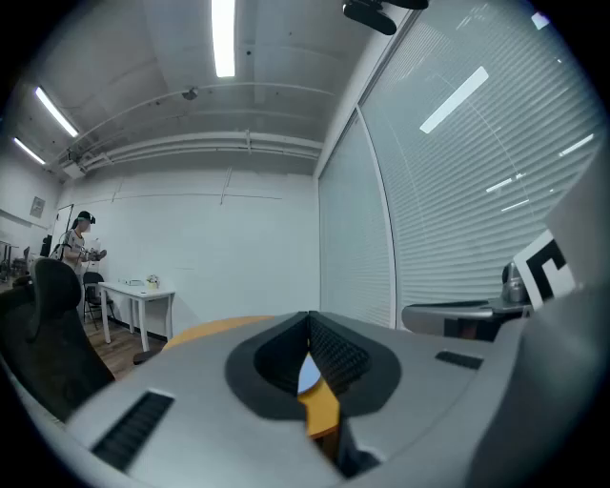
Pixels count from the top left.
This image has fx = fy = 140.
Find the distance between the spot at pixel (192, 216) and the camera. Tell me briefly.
Around 1.7m.
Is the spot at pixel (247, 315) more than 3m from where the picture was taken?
nope
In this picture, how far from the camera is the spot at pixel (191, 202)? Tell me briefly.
That's 1.7m.
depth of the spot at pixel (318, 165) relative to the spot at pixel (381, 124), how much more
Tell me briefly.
Approximately 1.3m.
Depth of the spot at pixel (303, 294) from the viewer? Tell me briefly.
About 1.8m from the camera.
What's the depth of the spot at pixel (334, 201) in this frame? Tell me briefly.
I'd estimate 1.4m.
